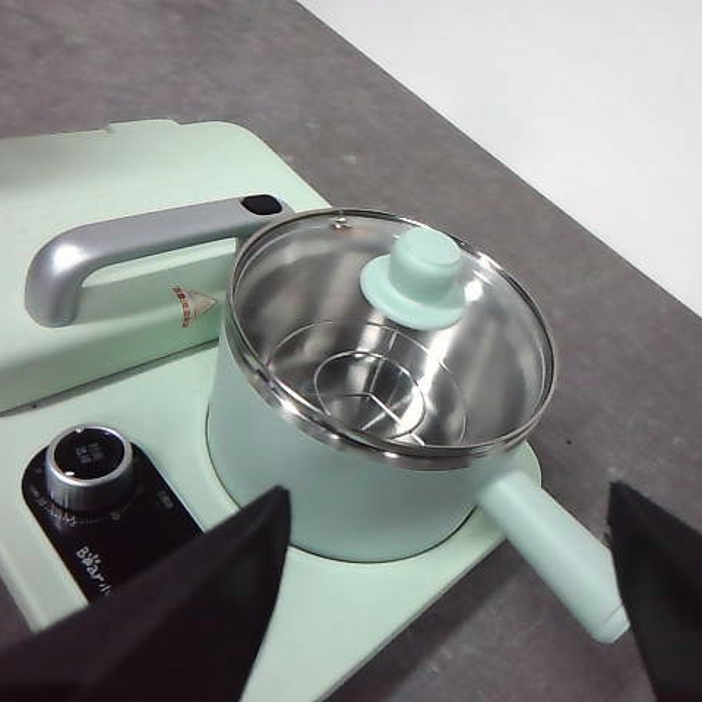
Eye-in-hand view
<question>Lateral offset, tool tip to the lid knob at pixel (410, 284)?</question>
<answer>Left: 0.7 inches.</answer>
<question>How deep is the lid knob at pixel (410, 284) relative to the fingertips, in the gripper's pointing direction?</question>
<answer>Approx. 6.5 inches.</answer>
